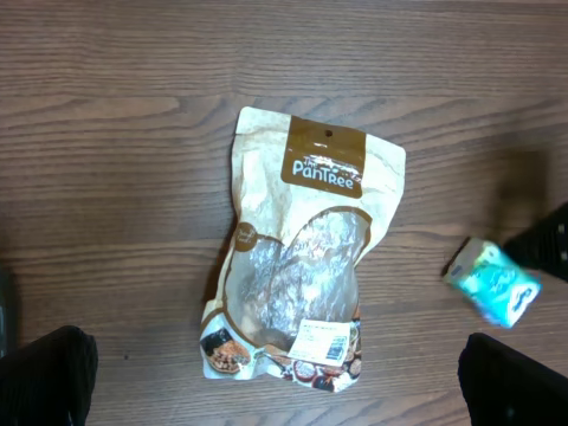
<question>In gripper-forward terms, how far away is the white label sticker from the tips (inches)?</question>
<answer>6.4</answer>
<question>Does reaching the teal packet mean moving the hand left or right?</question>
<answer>right</answer>
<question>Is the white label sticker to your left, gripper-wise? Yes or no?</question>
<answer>No</answer>
